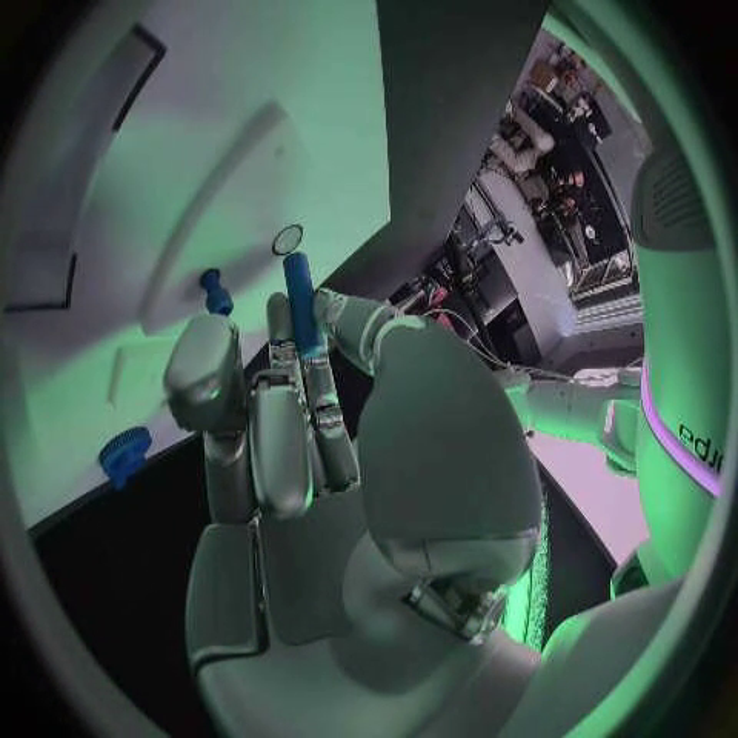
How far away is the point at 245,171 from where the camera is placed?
6.3cm

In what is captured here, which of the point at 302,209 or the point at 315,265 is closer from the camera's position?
the point at 302,209

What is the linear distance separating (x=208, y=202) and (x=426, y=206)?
25.4cm

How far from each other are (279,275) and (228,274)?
0.047m

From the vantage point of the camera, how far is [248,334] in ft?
0.584

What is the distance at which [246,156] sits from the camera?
0.193 ft

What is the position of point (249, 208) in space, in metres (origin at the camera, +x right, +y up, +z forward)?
(-0.055, 0.062, 0.079)

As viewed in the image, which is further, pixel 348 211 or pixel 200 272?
pixel 348 211

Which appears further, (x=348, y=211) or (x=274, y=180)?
(x=348, y=211)

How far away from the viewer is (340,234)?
162 millimetres

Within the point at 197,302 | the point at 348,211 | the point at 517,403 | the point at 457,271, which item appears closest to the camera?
the point at 197,302

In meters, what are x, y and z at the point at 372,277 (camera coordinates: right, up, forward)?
(0.016, 0.123, 0.335)

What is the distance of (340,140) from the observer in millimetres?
83

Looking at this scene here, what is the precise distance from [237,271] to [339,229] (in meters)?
0.087

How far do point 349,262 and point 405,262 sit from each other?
0.682 feet

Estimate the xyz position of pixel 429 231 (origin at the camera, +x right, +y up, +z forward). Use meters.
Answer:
(0.118, 0.195, 0.324)

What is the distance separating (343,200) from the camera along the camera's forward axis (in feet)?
0.422

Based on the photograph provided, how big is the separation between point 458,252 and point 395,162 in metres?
0.430

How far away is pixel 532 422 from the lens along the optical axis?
329mm

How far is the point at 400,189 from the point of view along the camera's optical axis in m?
0.164

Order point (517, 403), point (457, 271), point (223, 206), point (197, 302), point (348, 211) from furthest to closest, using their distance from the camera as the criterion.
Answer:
1. point (457, 271)
2. point (517, 403)
3. point (348, 211)
4. point (197, 302)
5. point (223, 206)

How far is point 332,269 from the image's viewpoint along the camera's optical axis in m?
0.210

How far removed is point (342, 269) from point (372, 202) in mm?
84
